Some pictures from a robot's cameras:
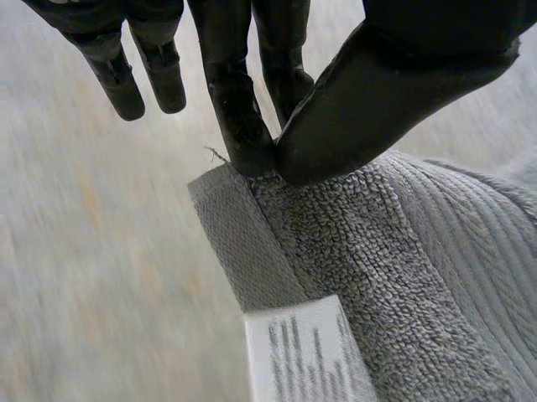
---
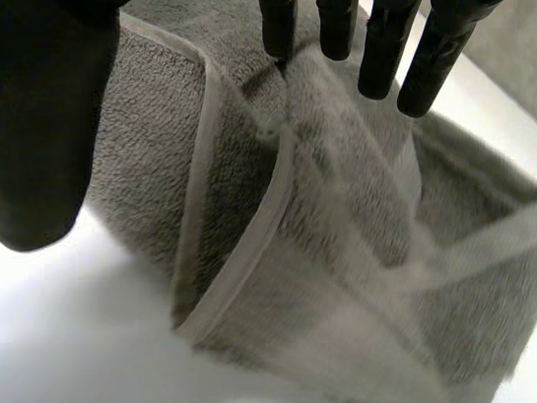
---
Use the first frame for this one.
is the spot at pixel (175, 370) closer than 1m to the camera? Yes
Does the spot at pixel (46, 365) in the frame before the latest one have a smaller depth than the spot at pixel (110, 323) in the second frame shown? No
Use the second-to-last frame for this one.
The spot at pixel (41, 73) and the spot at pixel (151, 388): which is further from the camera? The spot at pixel (41, 73)
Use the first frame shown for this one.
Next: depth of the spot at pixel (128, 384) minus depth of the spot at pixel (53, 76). About -0.125m
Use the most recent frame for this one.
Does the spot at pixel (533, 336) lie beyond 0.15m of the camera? Yes
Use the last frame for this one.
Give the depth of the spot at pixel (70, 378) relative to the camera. About 0.157m
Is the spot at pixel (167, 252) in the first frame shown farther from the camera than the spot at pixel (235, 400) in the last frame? Yes
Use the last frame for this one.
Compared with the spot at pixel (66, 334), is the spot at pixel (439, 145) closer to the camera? No
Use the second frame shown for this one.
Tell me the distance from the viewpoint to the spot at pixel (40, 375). About 0.154m
